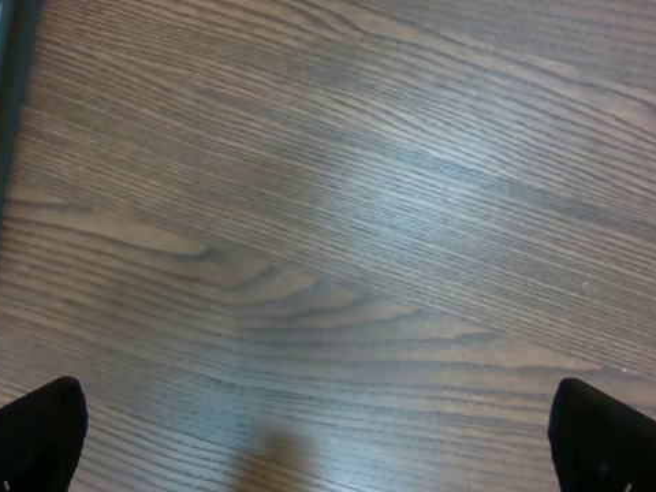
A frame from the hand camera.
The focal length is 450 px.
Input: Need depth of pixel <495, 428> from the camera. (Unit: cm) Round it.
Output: Somewhere near 28 centimeters.
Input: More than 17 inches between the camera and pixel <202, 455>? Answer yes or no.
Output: no
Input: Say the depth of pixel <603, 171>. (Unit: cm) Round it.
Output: It's 27 centimeters away.
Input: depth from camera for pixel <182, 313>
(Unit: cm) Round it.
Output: It's 27 centimeters away.
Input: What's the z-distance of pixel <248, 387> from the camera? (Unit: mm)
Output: That's 275 millimeters.
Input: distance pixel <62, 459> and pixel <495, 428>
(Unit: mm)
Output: They're about 259 millimeters apart.
